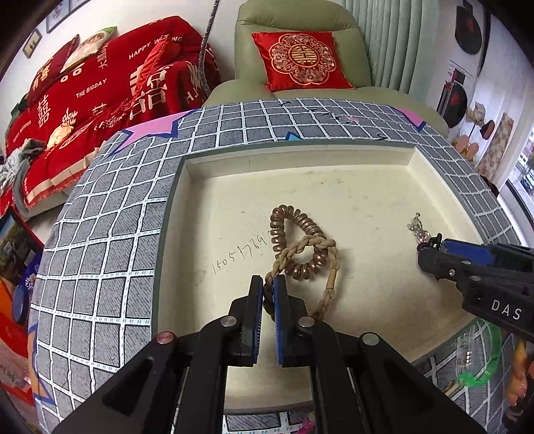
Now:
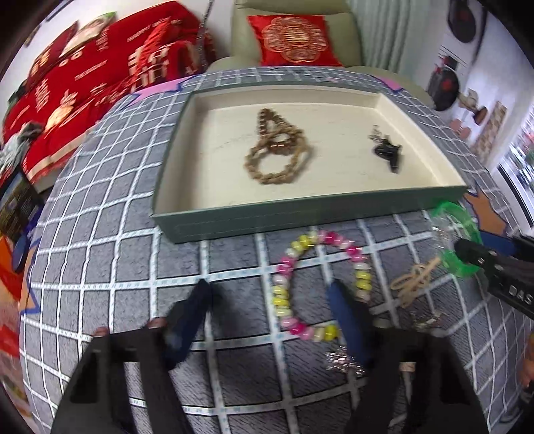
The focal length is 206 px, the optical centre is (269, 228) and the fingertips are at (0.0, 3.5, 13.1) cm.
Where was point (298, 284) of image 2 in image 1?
out of view
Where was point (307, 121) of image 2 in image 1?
[335, 206]
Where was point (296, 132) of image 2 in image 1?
[326, 246]
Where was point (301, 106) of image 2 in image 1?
[323, 174]
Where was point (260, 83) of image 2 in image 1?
[271, 137]
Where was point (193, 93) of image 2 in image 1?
[186, 158]
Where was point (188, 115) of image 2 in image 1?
[180, 190]
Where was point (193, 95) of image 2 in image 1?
[186, 161]
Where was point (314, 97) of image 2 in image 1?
[340, 160]
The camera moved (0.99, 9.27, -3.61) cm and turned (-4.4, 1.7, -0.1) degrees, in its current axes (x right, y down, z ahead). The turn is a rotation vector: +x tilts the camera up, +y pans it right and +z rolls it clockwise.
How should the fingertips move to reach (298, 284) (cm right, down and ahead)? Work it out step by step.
In image 1: out of view, so can't triangulate
Estimated depth ≈ 12.4 cm
Right of the camera = (x − centre x) × depth ÷ focal length = (298 − 269) × 12.4 ÷ 206 = 1.7 cm
Down from the camera = (y − centre y) × depth ÷ focal length = (284 − 228) × 12.4 ÷ 206 = 3.4 cm
Offset = (right, down, depth) − fingertips = (1.7, 3.4, 12.4) − (0.0, 3.5, 13.1) = (1.7, -0.1, -0.7) cm
Between the fingers? yes
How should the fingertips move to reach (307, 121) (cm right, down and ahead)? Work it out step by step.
In image 1: (335, 206)
Lens distortion: too large to triangulate
Estimated depth ≈ 21.9 cm
Right of the camera ≈ 4.6 cm
Down from the camera ≈ -12.8 cm
Offset = (right, down, depth) − fingertips = (4.6, -12.8, 21.9) − (0.0, 3.5, 13.1) = (4.6, -16.3, 8.8) cm
Between the fingers? no
